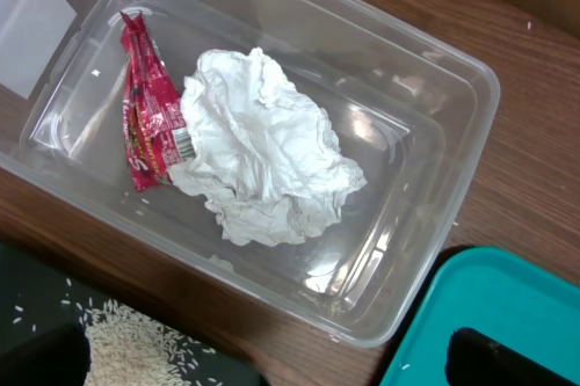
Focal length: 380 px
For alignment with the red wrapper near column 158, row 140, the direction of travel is left.
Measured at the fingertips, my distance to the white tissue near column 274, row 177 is twenty centimetres.
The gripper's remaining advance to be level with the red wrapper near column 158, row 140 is twenty-two centimetres.
